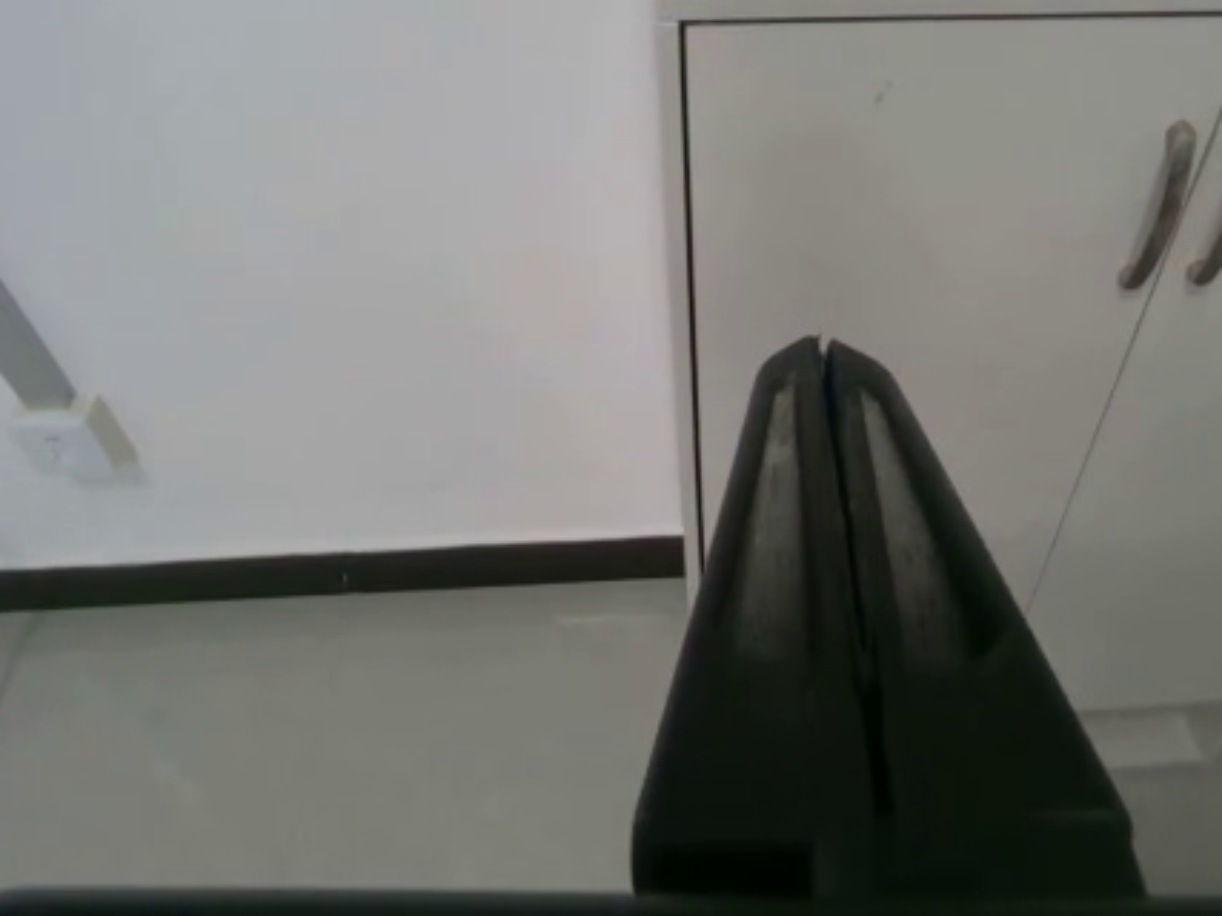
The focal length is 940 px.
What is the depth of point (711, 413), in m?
0.537
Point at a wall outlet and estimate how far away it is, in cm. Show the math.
Location: (72, 439)
Edges: (25, 454), (120, 432)
Size in pixels = sqrt((120 - 25)^2 + (454 - 432)^2) = 98 px
Actual size ≈ 9.2 cm
Distance from the camera = focal length * actual size / size in pixels = 940 * 9.2 / 98 = 88.2 cm
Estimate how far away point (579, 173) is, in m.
0.764
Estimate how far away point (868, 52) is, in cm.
40.0
